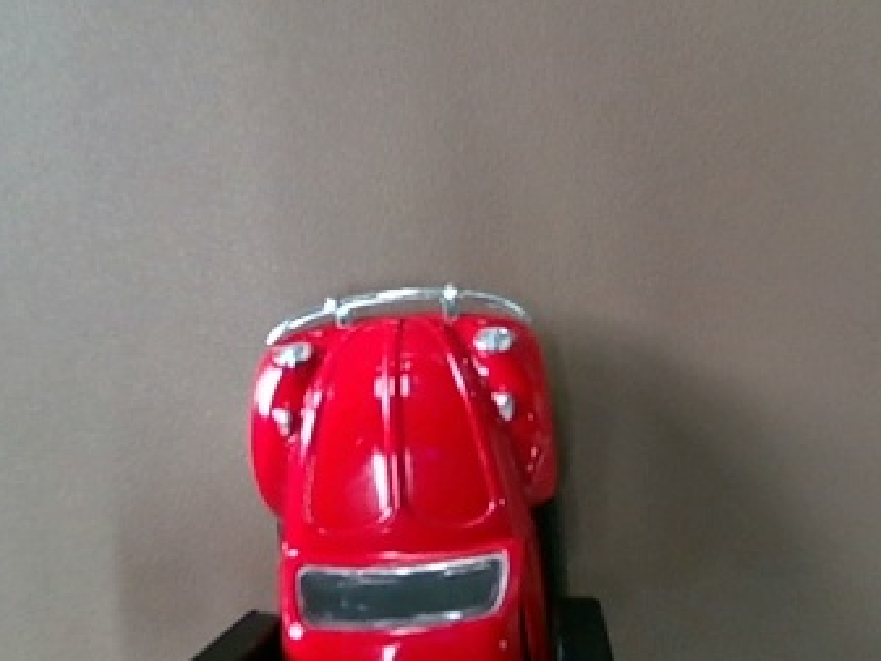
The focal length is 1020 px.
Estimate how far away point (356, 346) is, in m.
0.146
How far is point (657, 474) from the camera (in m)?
0.170
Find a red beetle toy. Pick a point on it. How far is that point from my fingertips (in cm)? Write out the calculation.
Where the fingertips would meet: pixel (412, 650), depth ≈ 16.4 cm
Red beetle toy: pixel (401, 401), depth ≈ 14.1 cm
Forward = object depth - fingertip depth = 14.1 - 16.4 = -2.3 cm
Right of the fingertips ≈ 0.0 cm
Down from the fingertips ≈ -4.4 cm
Straight-line distance = sqrt(forward^2 + right^2 + down^2) = sqrt((-2.3)^2 + 0.0^2 + (-4.4)^2) = 5.0 cm
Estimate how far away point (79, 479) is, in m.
0.168
